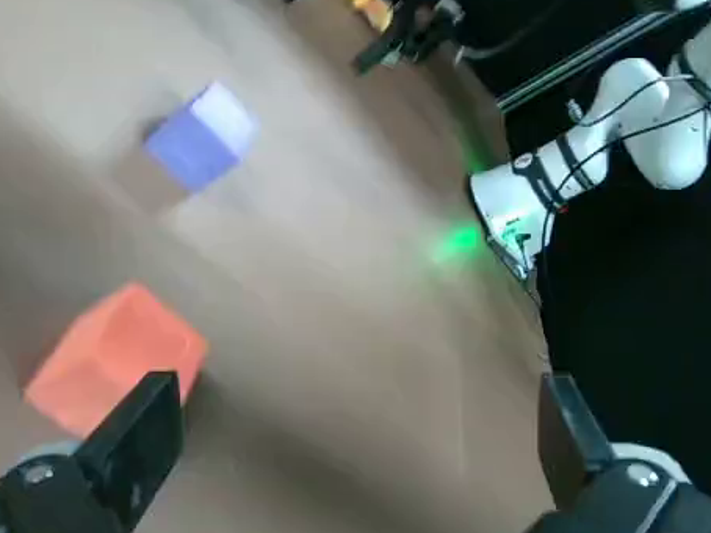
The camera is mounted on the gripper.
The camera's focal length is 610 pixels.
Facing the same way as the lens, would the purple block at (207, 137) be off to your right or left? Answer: left
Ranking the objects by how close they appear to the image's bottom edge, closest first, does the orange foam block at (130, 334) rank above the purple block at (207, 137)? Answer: yes
